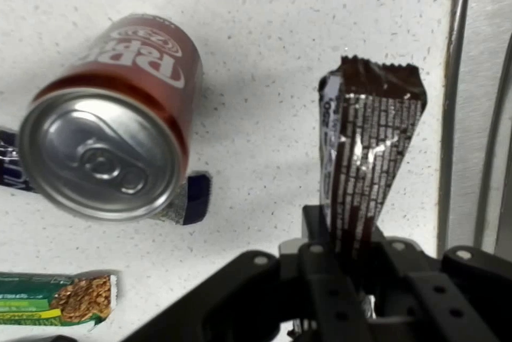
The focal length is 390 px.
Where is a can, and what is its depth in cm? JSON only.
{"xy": [104, 156], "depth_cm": 13.2}
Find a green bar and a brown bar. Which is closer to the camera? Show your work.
Green bar: pixel (14, 298), depth ≈ 28.7 cm
Brown bar: pixel (374, 134), depth ≈ 11.8 cm
Depths: 11.8 < 28.7
Answer: brown bar
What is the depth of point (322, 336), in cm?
8.1
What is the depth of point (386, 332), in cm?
9.0
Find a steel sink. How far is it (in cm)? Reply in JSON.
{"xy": [470, 134], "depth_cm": 25.7}
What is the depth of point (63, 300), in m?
0.295
